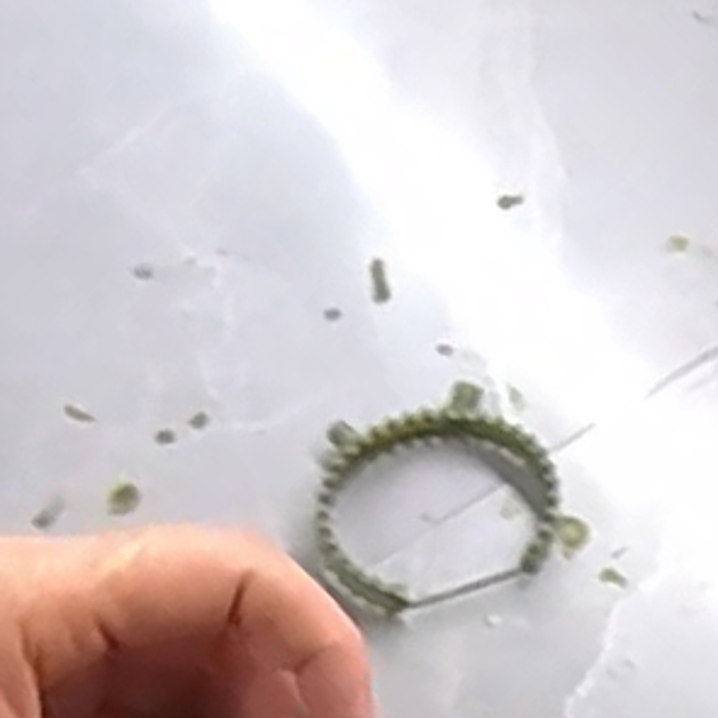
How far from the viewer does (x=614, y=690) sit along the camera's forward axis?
38.3 centimetres

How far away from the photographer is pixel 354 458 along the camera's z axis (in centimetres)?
41.6

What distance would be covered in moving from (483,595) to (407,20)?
0.223 metres

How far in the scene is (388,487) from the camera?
42.0 cm

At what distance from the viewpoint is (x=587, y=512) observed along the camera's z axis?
0.414m

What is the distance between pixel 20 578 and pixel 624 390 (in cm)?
22.6

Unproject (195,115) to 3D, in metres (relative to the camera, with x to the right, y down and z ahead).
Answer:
(-0.053, -0.080, 0.508)

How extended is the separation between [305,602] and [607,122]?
0.271 meters

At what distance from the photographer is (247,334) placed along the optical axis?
0.455m

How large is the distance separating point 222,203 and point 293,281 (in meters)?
0.040

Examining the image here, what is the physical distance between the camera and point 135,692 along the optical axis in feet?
1.016

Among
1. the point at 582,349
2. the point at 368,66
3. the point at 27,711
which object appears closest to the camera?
the point at 27,711

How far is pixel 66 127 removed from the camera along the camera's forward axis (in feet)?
1.663

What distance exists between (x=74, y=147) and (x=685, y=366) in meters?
0.211

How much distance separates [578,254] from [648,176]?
39 millimetres

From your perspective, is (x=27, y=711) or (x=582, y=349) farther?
(x=582, y=349)

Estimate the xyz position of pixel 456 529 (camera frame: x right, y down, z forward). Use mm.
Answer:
(27, 48, 413)

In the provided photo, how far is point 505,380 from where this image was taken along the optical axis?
0.444m

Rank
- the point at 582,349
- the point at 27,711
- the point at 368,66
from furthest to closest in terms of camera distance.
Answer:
1. the point at 368,66
2. the point at 582,349
3. the point at 27,711

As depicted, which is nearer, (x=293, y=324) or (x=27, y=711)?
(x=27, y=711)

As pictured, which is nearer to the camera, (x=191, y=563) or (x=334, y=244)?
(x=191, y=563)

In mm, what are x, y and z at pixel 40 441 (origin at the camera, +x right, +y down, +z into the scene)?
(-92, 25, 439)

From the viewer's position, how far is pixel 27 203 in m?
0.489
